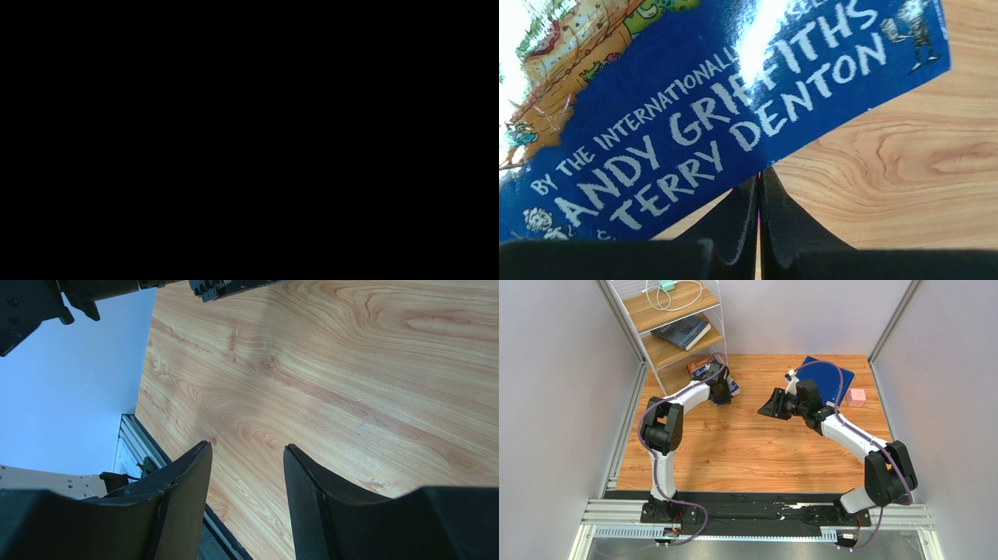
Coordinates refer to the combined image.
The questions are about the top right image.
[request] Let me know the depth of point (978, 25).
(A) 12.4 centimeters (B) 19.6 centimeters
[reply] (B)
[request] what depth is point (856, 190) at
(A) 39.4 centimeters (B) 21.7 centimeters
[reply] (B)
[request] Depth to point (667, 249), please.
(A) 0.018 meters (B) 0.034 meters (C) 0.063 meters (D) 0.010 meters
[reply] (B)
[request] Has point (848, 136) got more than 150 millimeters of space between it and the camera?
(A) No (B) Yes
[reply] (B)
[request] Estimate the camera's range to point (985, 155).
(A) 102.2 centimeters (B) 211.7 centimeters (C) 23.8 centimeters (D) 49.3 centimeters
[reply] (C)
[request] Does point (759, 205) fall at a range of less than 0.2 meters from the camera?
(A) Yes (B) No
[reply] (A)
